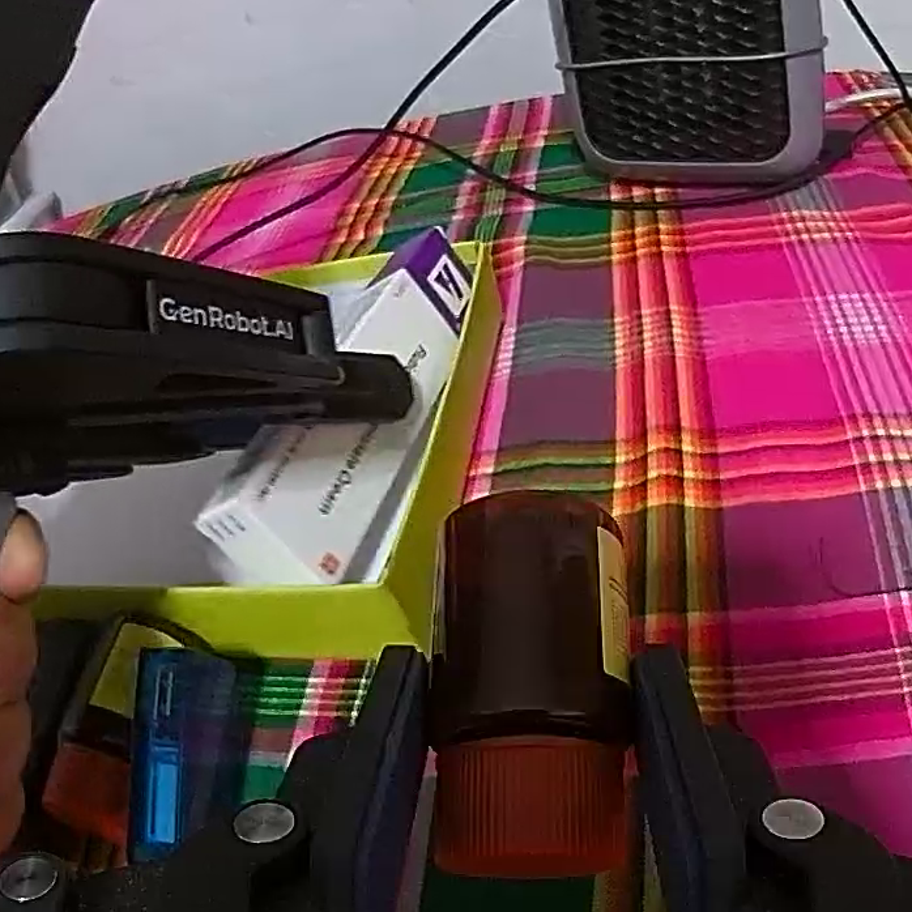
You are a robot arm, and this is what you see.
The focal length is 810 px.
Tell me if the brown bottle is wider than 0.61 inches.
A: Yes
B: No
A
What's the distance to the brown bottle from the camera position?
A: 8.6 inches
B: 4.4 inches
B
